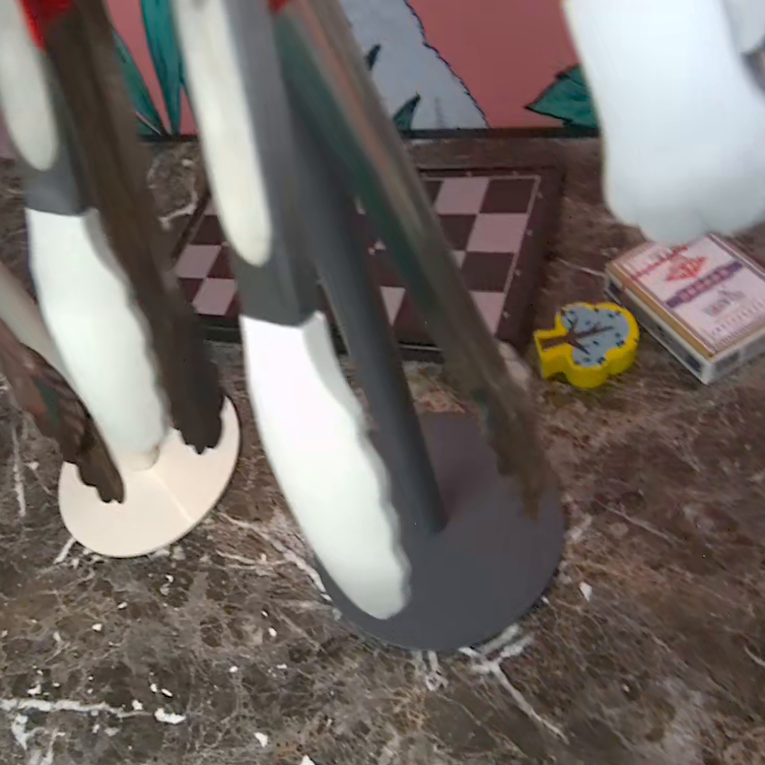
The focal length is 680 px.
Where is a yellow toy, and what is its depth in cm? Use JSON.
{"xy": [585, 348], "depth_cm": 39.8}
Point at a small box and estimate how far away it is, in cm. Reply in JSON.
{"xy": [700, 293], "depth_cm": 38.8}
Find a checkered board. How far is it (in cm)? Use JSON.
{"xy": [491, 204], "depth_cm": 45.7}
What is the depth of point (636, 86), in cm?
10.4
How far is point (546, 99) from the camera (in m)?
0.537
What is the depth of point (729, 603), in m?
0.324
